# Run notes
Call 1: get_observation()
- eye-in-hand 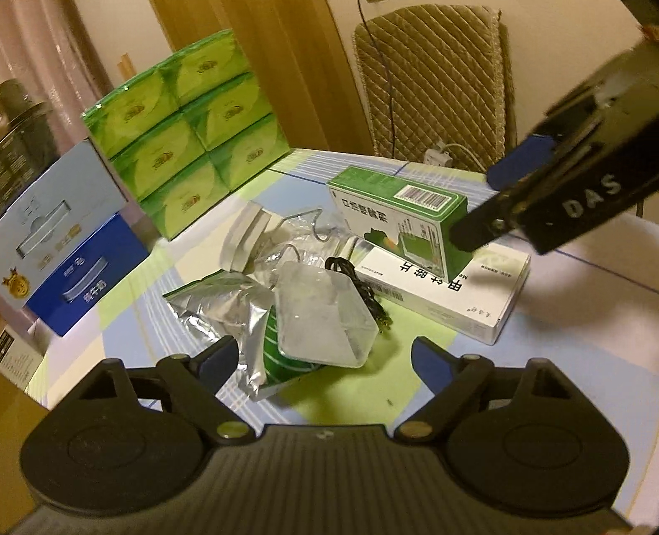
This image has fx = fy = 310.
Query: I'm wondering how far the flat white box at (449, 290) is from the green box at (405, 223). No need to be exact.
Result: about 54 mm
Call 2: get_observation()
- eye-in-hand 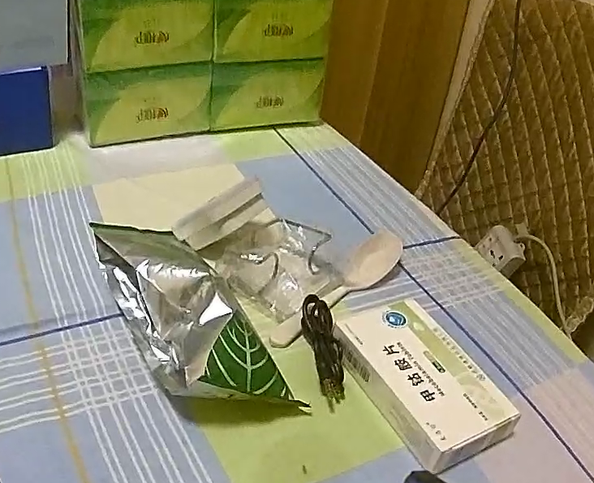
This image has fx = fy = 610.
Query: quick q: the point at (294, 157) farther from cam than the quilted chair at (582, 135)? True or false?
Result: false
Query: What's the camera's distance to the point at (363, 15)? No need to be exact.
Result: about 942 mm
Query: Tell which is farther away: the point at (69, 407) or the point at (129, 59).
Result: the point at (129, 59)
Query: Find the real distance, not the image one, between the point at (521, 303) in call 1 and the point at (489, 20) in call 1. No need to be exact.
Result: about 625 mm
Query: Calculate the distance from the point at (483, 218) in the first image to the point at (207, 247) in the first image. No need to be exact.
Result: about 350 mm
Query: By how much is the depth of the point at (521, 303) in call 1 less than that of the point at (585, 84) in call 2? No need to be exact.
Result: 630 mm
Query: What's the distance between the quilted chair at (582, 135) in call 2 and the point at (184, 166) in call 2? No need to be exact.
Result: about 609 mm
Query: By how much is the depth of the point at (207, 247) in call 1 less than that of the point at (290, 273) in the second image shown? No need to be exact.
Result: 72 mm
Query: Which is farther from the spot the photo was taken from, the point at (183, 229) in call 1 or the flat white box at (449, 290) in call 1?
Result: the point at (183, 229) in call 1
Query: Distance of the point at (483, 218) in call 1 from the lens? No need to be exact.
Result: about 127 mm
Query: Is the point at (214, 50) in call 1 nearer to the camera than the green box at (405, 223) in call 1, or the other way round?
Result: the green box at (405, 223) in call 1
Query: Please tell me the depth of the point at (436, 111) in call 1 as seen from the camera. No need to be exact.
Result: about 694 mm
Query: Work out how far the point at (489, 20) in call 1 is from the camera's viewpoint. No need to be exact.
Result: about 434 mm
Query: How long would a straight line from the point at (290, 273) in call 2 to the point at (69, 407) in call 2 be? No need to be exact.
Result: about 198 mm
